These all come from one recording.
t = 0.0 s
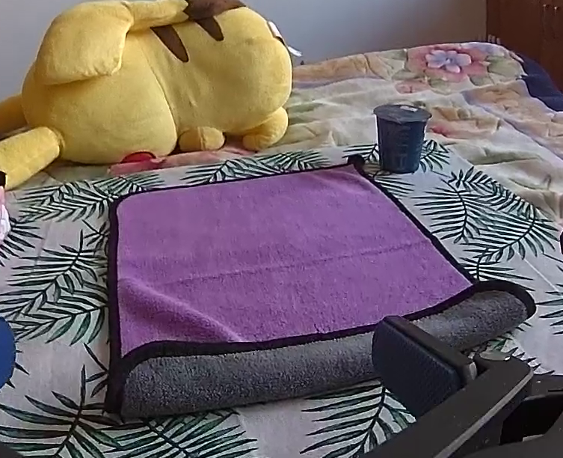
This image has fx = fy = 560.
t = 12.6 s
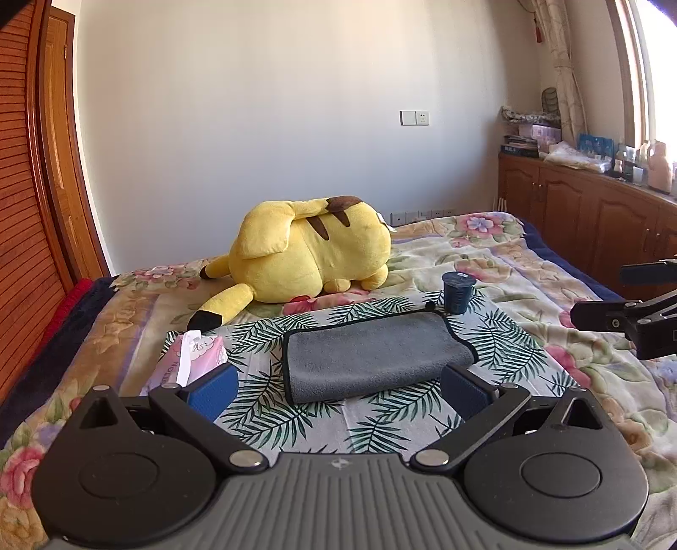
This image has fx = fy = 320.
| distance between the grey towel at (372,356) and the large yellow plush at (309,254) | 12 in |
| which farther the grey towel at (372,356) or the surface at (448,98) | the surface at (448,98) |
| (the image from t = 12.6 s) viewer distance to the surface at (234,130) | 54 in |
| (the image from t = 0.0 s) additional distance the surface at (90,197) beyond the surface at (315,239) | 4 in |
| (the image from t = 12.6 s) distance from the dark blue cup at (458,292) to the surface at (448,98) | 58 in |
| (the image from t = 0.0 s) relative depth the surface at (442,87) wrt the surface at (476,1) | -33 in |
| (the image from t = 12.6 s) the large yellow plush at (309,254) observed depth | 27 in |
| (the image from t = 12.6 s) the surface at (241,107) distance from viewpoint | 52 in |
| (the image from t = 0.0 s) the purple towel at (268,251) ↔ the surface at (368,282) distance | 4 in |
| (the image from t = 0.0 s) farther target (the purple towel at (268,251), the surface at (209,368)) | the purple towel at (268,251) |
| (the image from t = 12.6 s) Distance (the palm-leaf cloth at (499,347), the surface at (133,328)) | 29 in |
